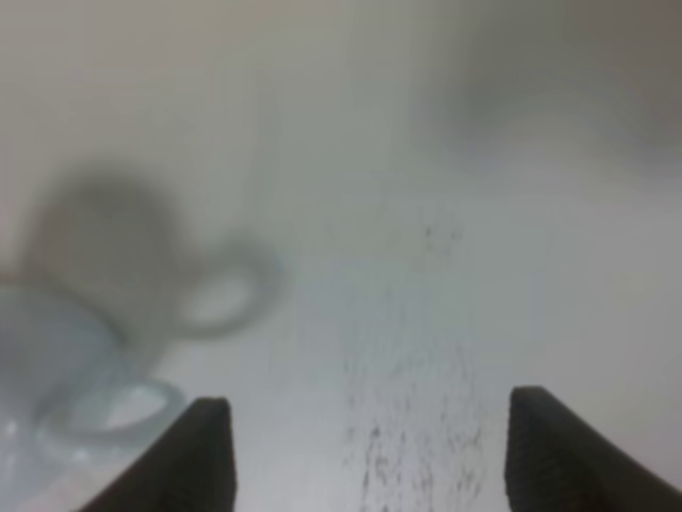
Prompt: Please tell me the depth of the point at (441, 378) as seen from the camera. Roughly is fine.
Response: About 22 cm.

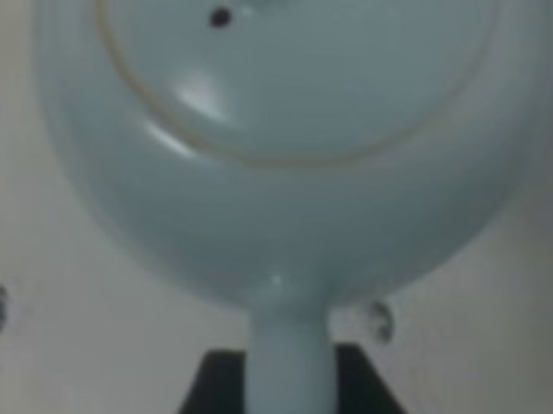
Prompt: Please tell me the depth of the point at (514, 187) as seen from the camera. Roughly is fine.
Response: About 28 cm.

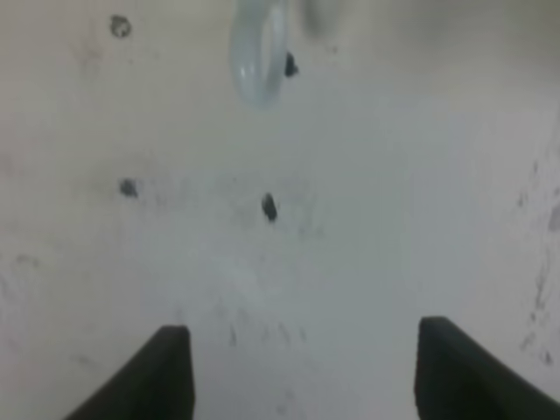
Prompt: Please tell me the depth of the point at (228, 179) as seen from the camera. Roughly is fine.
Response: About 25 cm.

